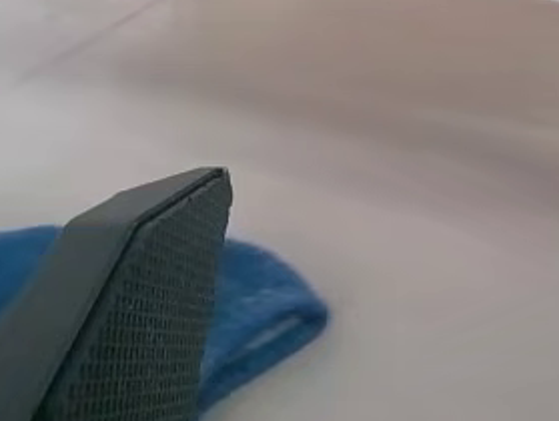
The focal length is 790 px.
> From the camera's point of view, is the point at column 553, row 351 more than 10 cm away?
yes
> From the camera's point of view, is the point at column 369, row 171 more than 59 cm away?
no
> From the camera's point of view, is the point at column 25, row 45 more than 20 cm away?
yes
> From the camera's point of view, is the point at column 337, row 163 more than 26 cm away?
yes
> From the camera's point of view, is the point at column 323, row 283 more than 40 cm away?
no
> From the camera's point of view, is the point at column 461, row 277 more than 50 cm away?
no
